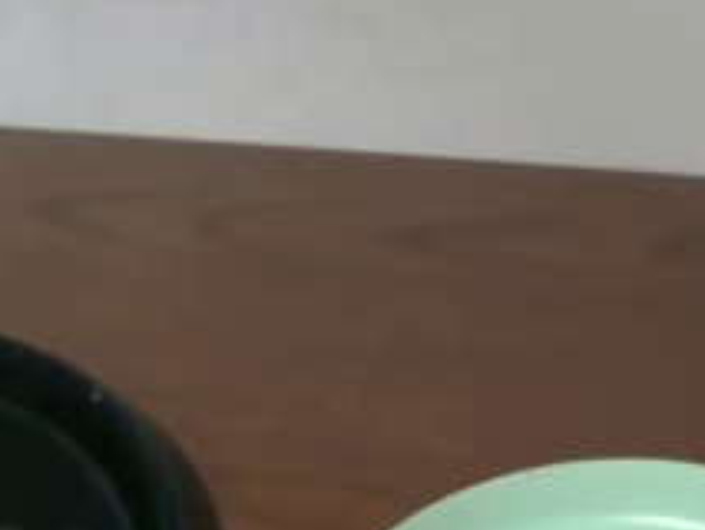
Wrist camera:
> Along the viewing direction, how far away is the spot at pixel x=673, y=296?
0.484 m
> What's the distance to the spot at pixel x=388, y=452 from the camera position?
0.397 m
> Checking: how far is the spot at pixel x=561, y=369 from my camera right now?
0.437 m
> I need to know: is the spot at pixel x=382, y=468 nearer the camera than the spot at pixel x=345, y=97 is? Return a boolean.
true
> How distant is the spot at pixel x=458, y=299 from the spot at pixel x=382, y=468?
0.124 m
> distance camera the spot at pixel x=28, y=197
0.607 m
